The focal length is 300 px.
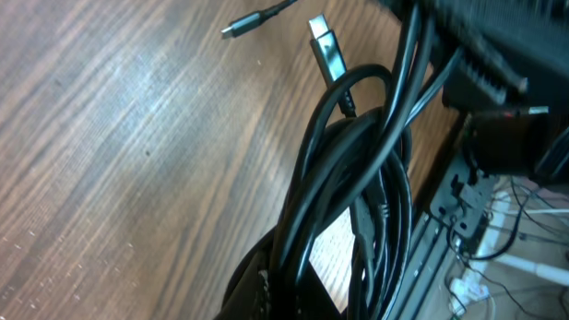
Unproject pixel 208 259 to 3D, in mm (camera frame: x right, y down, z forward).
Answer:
(-68, 90, 271)

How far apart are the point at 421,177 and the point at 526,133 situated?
0.352 ft

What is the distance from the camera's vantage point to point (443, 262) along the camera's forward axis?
1.083ft

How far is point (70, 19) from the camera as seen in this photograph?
9.33 inches

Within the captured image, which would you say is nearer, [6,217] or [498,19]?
[498,19]

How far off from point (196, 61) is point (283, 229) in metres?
0.227

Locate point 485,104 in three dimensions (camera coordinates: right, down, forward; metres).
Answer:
(0.084, -0.023, 0.123)

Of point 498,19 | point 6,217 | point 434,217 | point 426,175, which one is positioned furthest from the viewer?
point 426,175

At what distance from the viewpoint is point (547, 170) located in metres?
0.232

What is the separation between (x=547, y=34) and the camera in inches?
3.51

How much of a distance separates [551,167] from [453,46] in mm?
203

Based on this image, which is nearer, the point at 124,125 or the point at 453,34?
the point at 453,34

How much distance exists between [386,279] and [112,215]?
224 millimetres

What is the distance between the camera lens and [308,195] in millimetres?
82

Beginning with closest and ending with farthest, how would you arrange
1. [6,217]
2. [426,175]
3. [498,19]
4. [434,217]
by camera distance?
[498,19] < [6,217] < [434,217] < [426,175]

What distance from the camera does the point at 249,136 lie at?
0.281m

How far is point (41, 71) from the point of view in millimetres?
231

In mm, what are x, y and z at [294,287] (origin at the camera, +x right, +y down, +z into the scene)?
(3, 32, 76)

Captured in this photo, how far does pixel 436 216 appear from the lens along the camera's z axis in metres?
0.316

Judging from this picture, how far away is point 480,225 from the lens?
0.357 metres

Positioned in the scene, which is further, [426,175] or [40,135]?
[426,175]

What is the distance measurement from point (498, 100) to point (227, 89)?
8.40 inches

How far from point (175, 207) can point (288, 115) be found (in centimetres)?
13.3
